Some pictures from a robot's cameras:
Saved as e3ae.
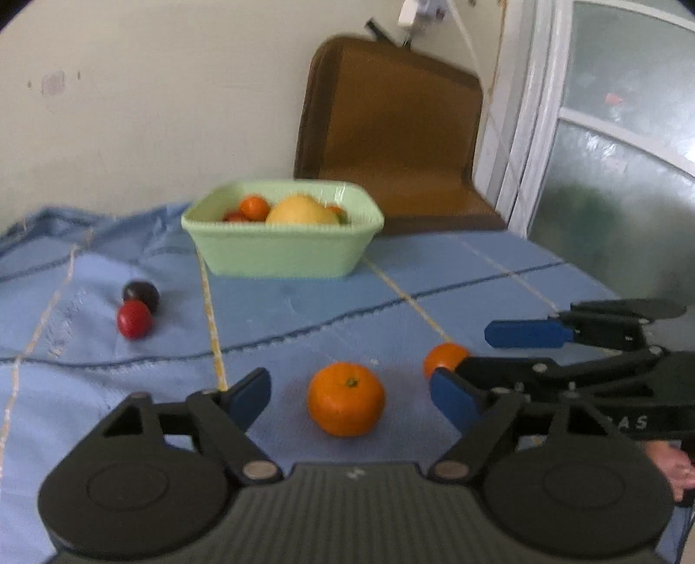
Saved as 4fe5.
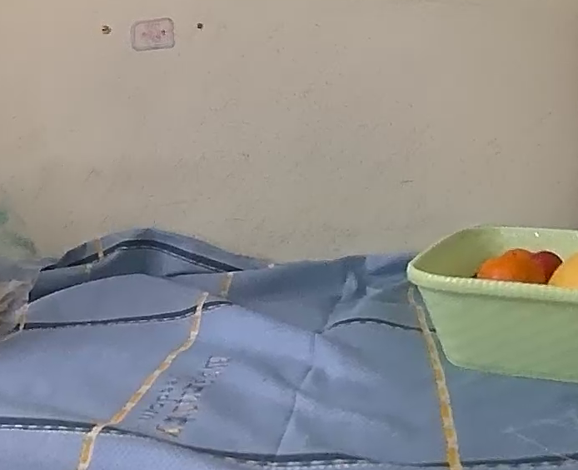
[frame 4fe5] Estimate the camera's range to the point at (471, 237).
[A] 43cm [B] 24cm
A
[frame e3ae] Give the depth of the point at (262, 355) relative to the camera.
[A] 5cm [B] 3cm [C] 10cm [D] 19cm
D
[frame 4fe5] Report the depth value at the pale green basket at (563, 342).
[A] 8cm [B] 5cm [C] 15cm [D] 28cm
D
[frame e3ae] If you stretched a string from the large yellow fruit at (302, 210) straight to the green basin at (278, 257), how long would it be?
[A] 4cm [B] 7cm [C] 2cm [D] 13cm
A
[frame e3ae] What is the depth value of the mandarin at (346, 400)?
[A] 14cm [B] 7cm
A
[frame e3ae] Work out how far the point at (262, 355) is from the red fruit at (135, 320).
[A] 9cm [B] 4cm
A
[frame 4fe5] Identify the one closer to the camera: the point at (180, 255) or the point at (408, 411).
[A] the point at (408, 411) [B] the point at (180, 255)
A
